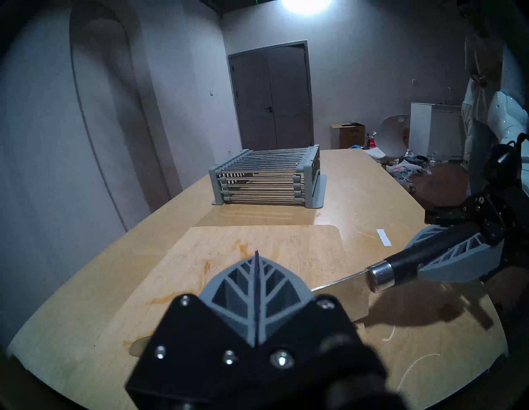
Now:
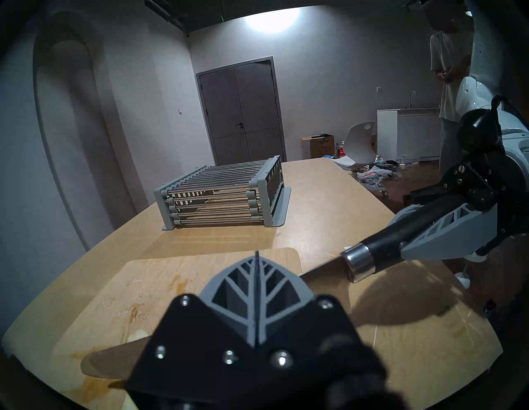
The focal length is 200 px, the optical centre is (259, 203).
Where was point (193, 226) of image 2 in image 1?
[240, 203]
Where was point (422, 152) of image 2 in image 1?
[453, 150]
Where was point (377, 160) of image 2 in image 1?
[407, 155]
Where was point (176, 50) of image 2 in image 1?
[210, 31]
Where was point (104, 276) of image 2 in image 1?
[166, 239]
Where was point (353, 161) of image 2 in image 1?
[383, 154]
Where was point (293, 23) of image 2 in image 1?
[328, 8]
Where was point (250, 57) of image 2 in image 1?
[284, 41]
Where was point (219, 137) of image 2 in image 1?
[247, 120]
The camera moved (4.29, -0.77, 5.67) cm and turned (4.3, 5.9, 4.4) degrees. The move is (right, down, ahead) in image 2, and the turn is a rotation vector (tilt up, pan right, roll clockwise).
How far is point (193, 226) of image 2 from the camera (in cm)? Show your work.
Match in image 1: (240, 203)
Lens distortion: small
Corrected for the turn = (240, 203) rotated by (-4.3, -5.9, -4.4) degrees = (219, 220)
Shift in x = 219 - 193 = 26 px
Pixels from centre = 219 - 259 = -40 px
Depth = (focal length · move right - pixels from centre · move ahead) / shift = (200 · 4.29 - (-40) · 5.67) / 26 = (858 - (-226.8)) / 26 = 1084.8 / 26 = 41.7 cm
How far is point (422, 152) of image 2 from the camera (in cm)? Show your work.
Match in image 1: (453, 150)
Lens distortion: too large to triangulate
Depth by eye ≈ 306.6 cm
